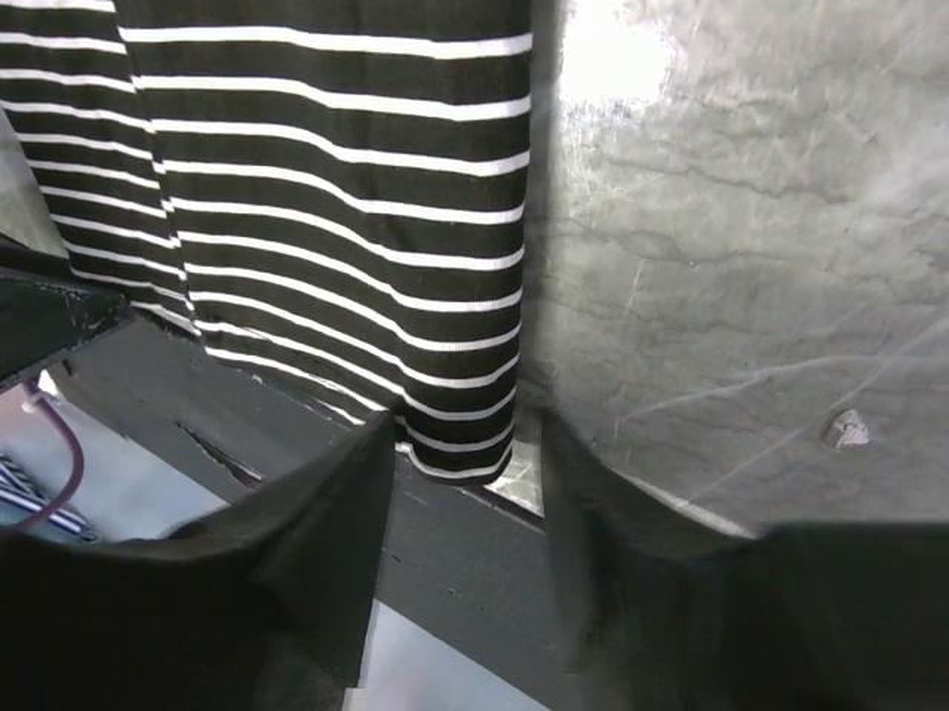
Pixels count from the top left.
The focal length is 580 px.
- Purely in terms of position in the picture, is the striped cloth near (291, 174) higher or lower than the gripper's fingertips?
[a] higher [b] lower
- a
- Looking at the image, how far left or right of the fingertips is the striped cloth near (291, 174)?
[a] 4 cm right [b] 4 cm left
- b
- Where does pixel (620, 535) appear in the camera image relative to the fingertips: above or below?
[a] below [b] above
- a
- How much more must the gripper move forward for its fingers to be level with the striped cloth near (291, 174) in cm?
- 3 cm
